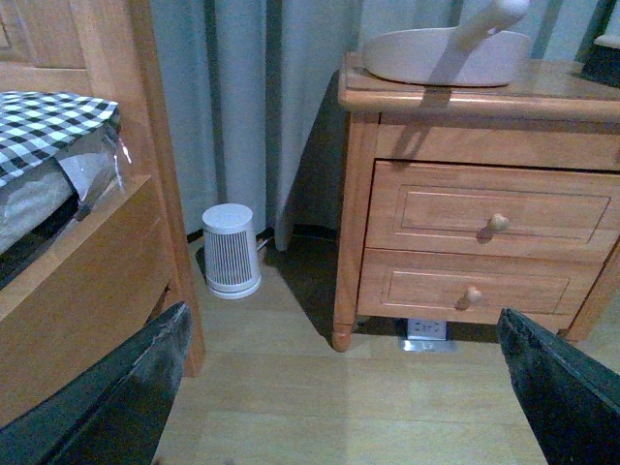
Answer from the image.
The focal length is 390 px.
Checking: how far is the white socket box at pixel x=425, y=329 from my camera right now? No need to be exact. Around 83 cm.
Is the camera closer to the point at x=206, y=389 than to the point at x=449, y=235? No.
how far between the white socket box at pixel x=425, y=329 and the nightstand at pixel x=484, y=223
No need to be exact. Around 33 cm.
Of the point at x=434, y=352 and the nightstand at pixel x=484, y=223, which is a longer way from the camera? The point at x=434, y=352.
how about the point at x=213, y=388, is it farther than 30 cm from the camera Yes.
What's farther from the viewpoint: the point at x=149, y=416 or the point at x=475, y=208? The point at x=475, y=208.
